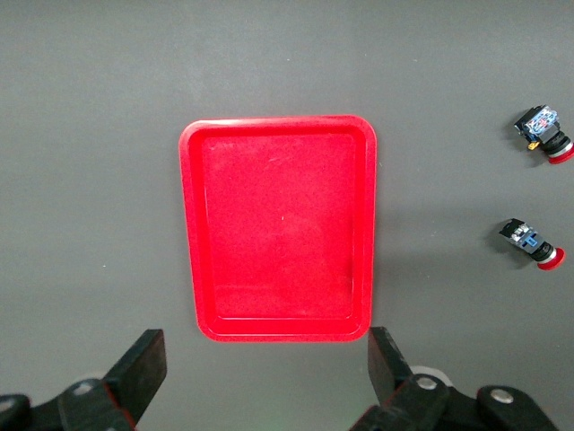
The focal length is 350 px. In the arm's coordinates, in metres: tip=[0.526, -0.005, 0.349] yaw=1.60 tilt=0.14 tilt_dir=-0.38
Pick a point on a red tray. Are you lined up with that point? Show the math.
Red tray: pixel (279, 229)
Going straight down, the gripper lands at: (295, 211)
Error right in the picture ≈ -0.025 m
Error up in the picture ≈ -0.027 m
Picture right, in the arm's axes = (cos(yaw), sin(yaw)) = (cos(1.60), sin(1.60)) = (-0.029, 1.000)
Picture up, in the arm's axes = (-sin(yaw), cos(yaw)) = (-1.000, -0.029)
Move = error right × picture right + error up × picture up = -0.025 × (-0.029, 1.000) + (-0.027) × (-1.000, -0.029) = (0.028, -0.024) m
New position = tip + move = (0.526, -0.005) + (0.028, -0.024) = (0.554, -0.029) m
Length of the move = √(0.028² + (-0.024)²) = 0.037 m
Lined up (within 0.02 m)? 0.037 ≥ 0.02, so no
